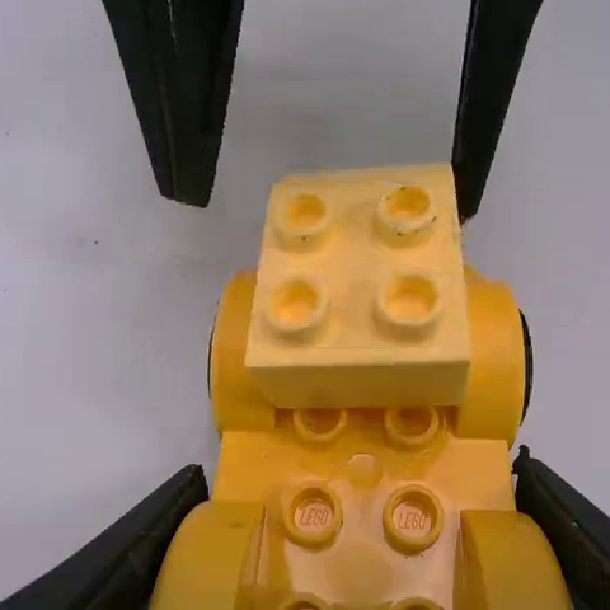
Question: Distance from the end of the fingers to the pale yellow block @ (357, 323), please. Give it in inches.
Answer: 1.6

